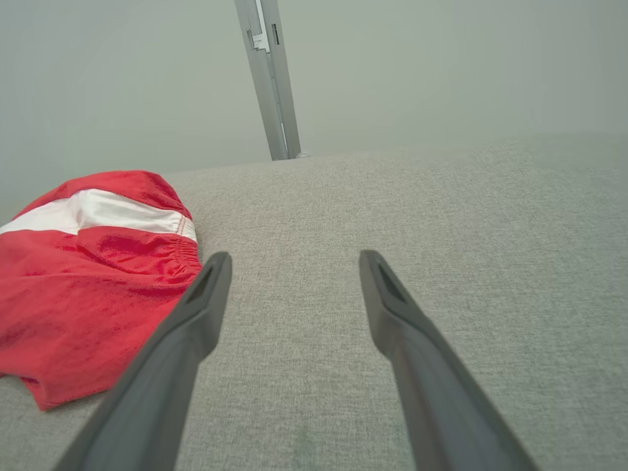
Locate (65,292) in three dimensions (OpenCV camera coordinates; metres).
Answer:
(-0.148, 0.034, 0.177)

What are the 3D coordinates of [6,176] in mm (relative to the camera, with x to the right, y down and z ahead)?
(-842, -163, 786)

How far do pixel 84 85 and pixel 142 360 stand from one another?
799mm

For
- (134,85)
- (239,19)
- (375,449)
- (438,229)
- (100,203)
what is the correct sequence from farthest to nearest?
(134,85) > (239,19) > (438,229) > (100,203) > (375,449)

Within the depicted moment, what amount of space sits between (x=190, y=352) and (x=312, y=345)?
12.6 cm

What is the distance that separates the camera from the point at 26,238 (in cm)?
21.6

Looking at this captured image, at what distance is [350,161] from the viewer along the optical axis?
38.5cm

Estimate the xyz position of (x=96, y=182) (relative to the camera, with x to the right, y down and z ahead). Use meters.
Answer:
(-0.168, -0.041, 0.232)

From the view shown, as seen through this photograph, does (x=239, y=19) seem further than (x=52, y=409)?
Yes

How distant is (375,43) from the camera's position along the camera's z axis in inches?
22.27

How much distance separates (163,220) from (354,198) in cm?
17.0

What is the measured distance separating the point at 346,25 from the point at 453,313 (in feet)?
1.77

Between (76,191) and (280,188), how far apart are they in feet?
0.62

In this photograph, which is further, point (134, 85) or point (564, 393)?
point (134, 85)

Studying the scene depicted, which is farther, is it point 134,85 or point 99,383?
point 134,85

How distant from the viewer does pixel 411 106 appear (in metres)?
0.63

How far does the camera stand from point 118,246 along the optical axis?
0.712ft

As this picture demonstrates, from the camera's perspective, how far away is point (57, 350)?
16.3 centimetres

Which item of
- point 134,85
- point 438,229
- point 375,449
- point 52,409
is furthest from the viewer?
point 134,85

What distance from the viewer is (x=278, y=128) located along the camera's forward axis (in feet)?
2.18

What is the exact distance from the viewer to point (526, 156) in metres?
0.34

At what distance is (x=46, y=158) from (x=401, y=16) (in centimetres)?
86.6

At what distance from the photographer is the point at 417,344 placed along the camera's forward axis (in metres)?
0.08
